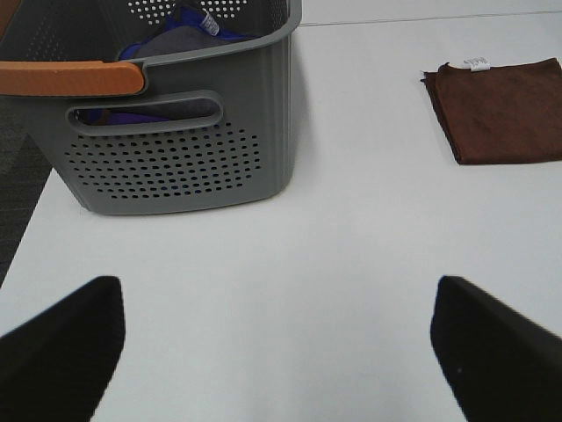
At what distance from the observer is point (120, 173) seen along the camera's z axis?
390mm

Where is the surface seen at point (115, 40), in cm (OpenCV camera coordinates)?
(-22.1, -20.5, 58.9)

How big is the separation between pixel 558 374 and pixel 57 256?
43.9 centimetres

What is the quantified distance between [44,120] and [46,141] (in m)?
0.027

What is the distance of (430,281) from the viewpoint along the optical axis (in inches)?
15.00

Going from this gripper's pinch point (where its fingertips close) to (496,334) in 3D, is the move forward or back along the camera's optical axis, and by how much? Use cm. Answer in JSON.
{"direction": "back", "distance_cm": 2.9}

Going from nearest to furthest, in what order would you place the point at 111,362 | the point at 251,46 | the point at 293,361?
1. the point at 111,362
2. the point at 251,46
3. the point at 293,361

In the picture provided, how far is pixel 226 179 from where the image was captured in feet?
1.337

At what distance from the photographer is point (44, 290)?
40.1cm

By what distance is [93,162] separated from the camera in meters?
0.376

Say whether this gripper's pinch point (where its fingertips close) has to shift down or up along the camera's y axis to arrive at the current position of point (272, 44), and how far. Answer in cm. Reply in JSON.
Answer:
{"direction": "up", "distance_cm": 13.4}

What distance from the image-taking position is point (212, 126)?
0.353m

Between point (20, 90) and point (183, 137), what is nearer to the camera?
point (20, 90)

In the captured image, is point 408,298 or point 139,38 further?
point 139,38

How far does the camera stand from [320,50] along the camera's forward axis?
2.003 ft

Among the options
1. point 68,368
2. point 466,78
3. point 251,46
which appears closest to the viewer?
point 68,368

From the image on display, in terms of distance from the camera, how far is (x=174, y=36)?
19.94 inches

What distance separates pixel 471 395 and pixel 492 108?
0.467 metres

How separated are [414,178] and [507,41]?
29.0cm

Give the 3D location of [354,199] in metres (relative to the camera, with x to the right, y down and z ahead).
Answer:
(0.077, 0.008, 0.444)

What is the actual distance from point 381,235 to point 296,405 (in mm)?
170

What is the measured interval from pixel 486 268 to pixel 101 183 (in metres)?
0.355

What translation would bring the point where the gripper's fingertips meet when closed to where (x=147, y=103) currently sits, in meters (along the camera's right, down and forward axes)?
(-0.097, -0.097, 0.202)

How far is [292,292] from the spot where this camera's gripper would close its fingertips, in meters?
0.268

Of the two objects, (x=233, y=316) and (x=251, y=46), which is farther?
(x=233, y=316)

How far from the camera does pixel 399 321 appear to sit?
1.179ft

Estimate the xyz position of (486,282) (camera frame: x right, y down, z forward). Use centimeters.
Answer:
(17.9, 7.8, 37.7)
